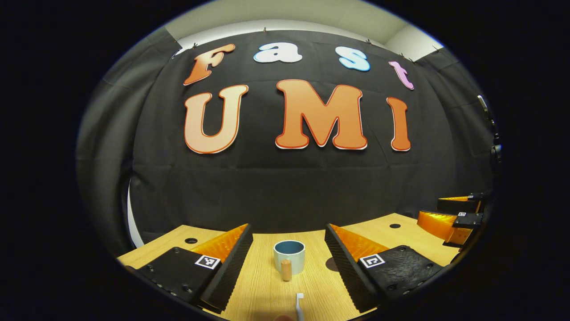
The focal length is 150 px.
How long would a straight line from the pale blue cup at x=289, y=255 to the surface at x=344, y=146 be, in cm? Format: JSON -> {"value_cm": 48.6}
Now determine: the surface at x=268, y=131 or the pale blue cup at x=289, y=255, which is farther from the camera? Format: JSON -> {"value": "surface at x=268, y=131"}
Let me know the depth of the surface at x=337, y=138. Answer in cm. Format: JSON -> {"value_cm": 54.2}
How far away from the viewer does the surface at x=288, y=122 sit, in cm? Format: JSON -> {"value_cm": 53.7}
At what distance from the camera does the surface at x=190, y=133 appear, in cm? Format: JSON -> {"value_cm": 53.3}
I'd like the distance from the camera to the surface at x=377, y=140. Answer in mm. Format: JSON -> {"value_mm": 546}
